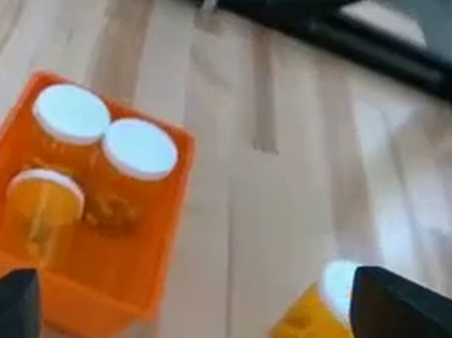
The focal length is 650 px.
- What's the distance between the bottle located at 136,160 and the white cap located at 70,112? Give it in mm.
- roughly 48 millimeters
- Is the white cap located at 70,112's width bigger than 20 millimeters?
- Yes
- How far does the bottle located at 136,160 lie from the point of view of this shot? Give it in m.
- 0.375 meters from the camera.
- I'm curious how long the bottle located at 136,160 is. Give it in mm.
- It comes to about 73 millimeters.
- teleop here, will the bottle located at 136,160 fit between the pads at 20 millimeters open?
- No
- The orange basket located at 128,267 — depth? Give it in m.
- Estimated at 0.398 meters.
